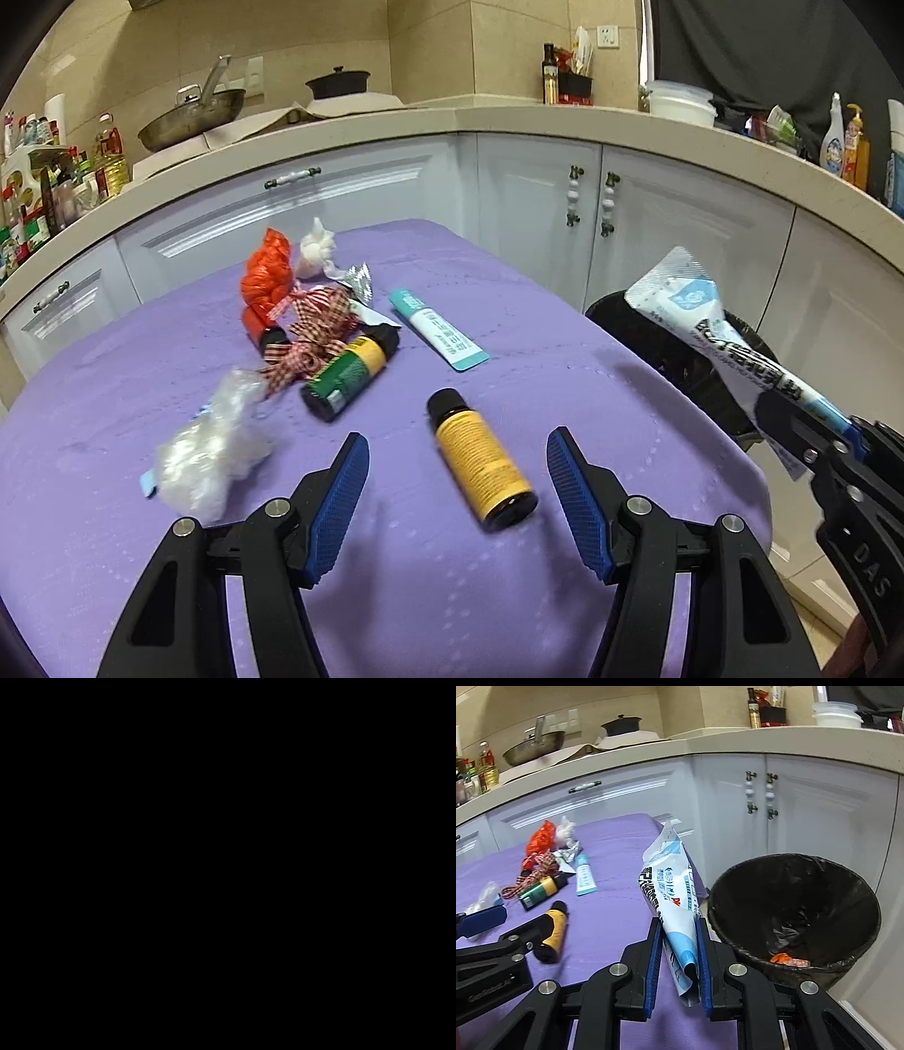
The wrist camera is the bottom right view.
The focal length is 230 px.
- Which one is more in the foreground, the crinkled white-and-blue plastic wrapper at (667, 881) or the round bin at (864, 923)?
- The crinkled white-and-blue plastic wrapper is nearer the lens.
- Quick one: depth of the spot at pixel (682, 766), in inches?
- 33.3in.
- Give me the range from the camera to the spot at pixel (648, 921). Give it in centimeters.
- I'd say 20.6cm.
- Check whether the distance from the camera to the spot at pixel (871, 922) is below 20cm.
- nope
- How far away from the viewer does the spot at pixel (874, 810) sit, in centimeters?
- Looks like 29.7cm.
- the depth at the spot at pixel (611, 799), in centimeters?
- It's about 79.3cm away.
